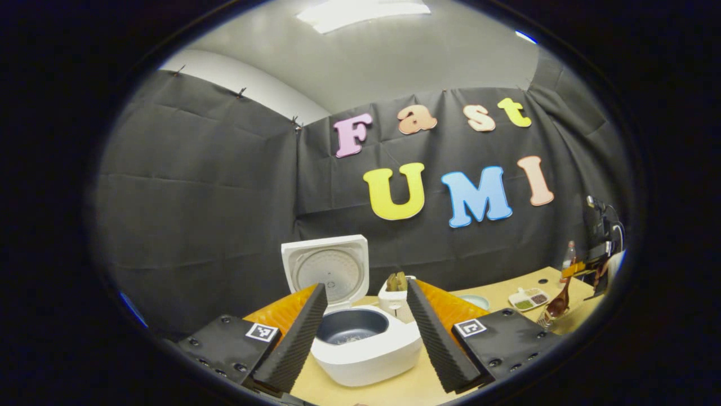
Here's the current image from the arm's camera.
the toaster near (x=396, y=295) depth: 58.1 cm
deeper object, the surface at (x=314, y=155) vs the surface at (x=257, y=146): The surface at (x=314, y=155)
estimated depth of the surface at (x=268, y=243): 96.8 cm
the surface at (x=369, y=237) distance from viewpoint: 101.6 cm
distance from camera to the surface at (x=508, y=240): 70.9 cm
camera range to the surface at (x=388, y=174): 103.1 cm
